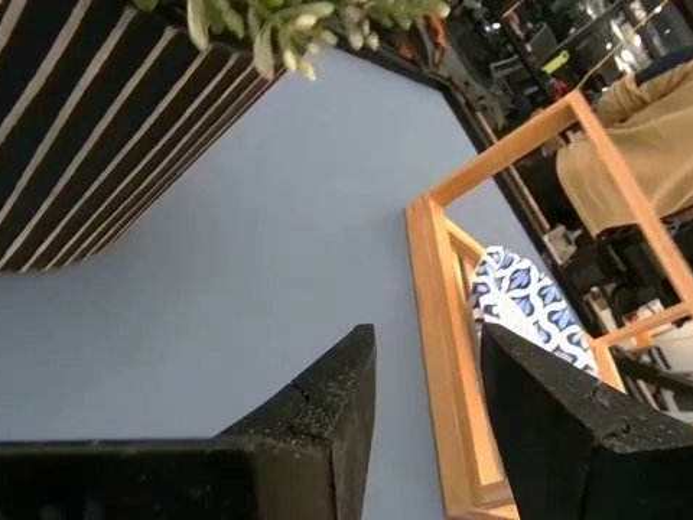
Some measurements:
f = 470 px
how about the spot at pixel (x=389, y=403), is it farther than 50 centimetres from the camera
No
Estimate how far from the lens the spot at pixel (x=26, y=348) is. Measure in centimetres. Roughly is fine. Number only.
16
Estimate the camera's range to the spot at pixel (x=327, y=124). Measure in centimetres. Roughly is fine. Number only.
38
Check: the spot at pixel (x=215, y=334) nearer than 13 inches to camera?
Yes
